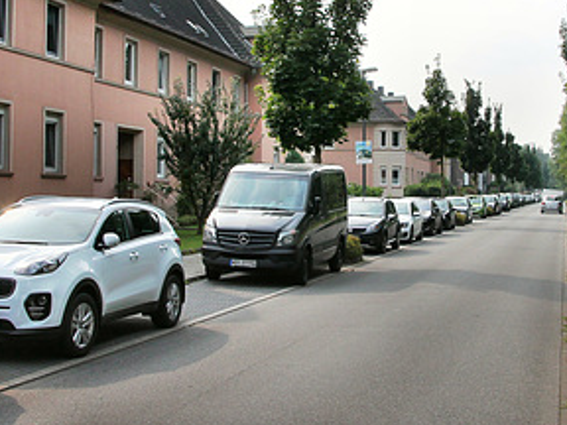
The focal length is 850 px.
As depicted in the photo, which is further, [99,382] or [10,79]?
[10,79]

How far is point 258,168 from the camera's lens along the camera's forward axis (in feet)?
58.1

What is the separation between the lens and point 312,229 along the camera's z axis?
55.4ft

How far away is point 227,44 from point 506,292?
30.8 m

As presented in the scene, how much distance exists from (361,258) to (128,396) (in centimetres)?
1559

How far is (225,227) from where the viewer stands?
16.1 m

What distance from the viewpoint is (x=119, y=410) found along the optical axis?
6900 mm

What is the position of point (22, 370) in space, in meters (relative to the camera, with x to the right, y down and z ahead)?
(-2.48, 1.51, 8.50)

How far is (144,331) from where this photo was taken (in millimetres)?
10911

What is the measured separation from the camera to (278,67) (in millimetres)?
23130

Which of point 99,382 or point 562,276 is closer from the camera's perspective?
point 99,382

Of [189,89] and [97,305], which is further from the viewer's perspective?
[189,89]

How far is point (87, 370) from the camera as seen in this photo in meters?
8.51

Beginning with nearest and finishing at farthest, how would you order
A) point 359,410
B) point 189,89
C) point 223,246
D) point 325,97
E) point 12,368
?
point 359,410, point 12,368, point 223,246, point 325,97, point 189,89

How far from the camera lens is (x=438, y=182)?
66836mm

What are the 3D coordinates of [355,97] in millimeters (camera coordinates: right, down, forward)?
(1973, -3153, 23119)

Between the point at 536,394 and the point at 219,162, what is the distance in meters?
19.3

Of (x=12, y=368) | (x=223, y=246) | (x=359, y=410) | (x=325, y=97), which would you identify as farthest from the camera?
(x=325, y=97)

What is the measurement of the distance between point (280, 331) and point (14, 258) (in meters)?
3.43

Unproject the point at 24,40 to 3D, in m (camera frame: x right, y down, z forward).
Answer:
(-7.63, -5.12, 25.68)

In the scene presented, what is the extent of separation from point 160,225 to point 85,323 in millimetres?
2460

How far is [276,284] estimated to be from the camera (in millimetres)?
16524

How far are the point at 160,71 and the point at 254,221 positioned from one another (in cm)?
2057
